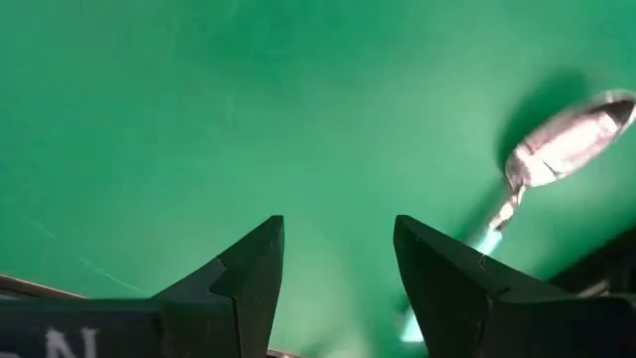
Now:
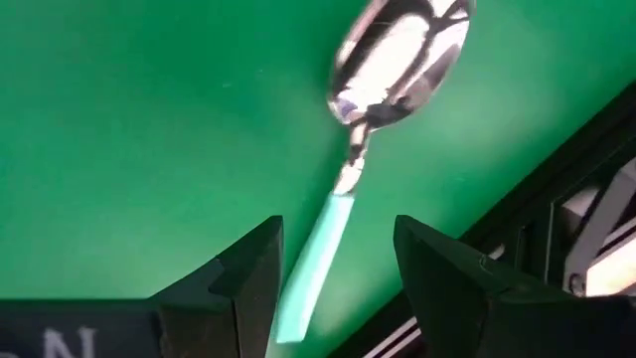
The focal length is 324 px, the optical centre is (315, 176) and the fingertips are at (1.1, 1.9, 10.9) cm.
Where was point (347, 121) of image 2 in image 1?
[514, 176]
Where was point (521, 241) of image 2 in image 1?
[630, 282]
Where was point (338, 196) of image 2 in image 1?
[492, 229]
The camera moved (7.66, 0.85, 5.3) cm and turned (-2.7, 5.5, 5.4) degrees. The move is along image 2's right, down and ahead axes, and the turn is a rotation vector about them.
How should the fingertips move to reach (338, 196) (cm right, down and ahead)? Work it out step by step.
Match in image 1: (492, 229)
Lens distortion: small
Corrected for the turn = (492, 229) rotated by (2.7, -5.5, -5.4) degrees = (456, 197)
Disparity in x = 456 - 338 = 118 px
Pixels from centre = 456 - 315 = 141 px
Depth = (focal length × move right - pixels from centre × move ahead) / disparity = (324 × 7.66 - 141 × 5.3) / 118 = (2481.84 - 747.3) / 118 = 1734.54 / 118 = 14.7 cm
Right of the camera = (x - centre x) × depth / focal length = (338 - 315) × 14.7 / 324 = 1.0 cm
Down from the camera = (y - centre y) × depth / focal length = (196 - 176) × 14.7 / 324 = 0.9 cm
From the fingertips = (right, down, depth) - fingertips = (1.0, 0.9, 14.7) - (1.1, 1.9, 10.9) = (-0.1, -1.0, 3.8) cm
Is that point where the fingertips would close? no
